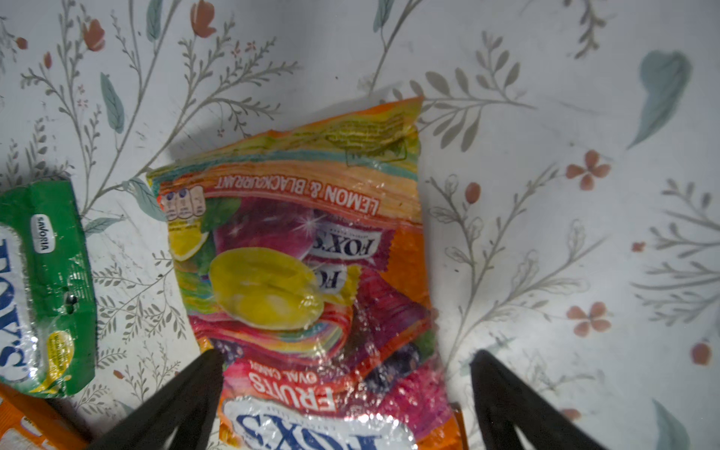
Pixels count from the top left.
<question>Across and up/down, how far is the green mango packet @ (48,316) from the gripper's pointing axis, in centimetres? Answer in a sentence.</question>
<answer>Move the gripper 20.0 centimetres to the left and 3.9 centimetres down.</answer>
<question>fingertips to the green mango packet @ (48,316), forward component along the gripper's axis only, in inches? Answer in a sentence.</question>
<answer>The along-axis distance from the fingertips to the green mango packet @ (48,316) works out to 2.3 inches.</answer>
